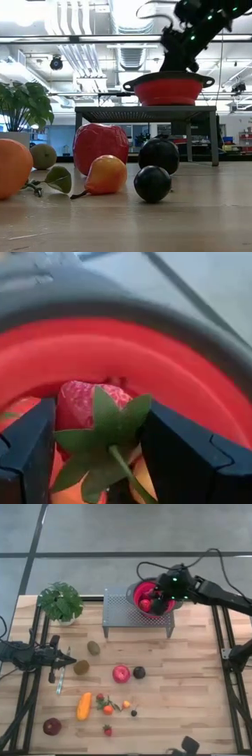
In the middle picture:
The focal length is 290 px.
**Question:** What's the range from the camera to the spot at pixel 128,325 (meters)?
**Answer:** around 0.177 m

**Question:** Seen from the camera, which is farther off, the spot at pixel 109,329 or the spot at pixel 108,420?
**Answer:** the spot at pixel 109,329

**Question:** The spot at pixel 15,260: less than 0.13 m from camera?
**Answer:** no

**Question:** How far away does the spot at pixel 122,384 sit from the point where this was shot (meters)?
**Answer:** around 0.185 m

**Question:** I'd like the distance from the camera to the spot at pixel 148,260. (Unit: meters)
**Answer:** around 1.770 m

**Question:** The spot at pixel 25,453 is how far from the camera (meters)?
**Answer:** around 0.064 m

